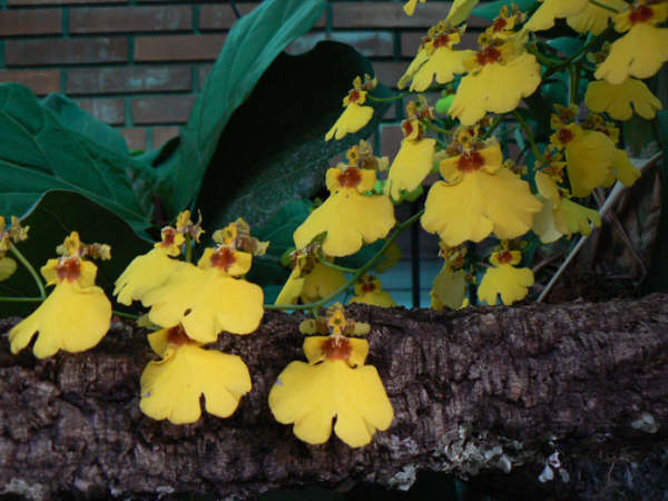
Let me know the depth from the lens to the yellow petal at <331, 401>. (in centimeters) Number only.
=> 29.8
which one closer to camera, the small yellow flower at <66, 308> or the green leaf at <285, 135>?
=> small yellow flower
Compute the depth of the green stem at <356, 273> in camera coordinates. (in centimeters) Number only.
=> 36.6
